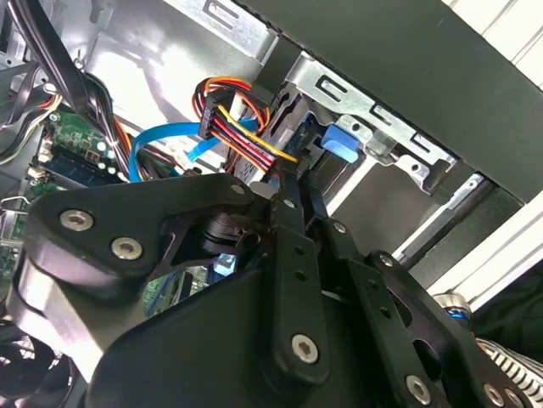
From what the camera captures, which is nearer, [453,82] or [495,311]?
[453,82]

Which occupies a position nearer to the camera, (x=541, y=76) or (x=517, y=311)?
(x=541, y=76)

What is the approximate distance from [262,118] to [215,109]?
0.181 ft

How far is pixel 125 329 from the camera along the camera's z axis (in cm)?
6.6

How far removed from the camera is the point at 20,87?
0.667 ft

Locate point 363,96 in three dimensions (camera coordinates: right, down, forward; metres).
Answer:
(0.036, -0.040, 0.127)

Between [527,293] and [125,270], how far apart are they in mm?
810

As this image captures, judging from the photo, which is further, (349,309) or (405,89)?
(405,89)

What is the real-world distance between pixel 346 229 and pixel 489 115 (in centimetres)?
7.1

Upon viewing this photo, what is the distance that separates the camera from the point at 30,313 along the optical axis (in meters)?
0.073

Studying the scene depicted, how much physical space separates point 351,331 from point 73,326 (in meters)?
0.061

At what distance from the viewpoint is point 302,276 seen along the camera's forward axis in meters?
0.082

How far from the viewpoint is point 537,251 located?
1.291 feet

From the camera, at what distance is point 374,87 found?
121 mm

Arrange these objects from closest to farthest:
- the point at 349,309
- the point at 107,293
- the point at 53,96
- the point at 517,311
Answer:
the point at 107,293 → the point at 349,309 → the point at 53,96 → the point at 517,311

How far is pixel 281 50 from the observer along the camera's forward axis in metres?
0.119

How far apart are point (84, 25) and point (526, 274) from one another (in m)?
0.804

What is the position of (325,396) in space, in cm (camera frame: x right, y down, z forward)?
(1.1, 3.7, 6.4)

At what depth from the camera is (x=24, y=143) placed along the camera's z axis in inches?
11.25

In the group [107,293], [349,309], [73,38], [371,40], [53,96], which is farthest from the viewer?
[53,96]

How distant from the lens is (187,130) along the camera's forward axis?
0.175 m

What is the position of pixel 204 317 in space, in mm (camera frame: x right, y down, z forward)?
(-13, 23, 68)

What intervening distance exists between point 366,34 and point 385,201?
0.127m
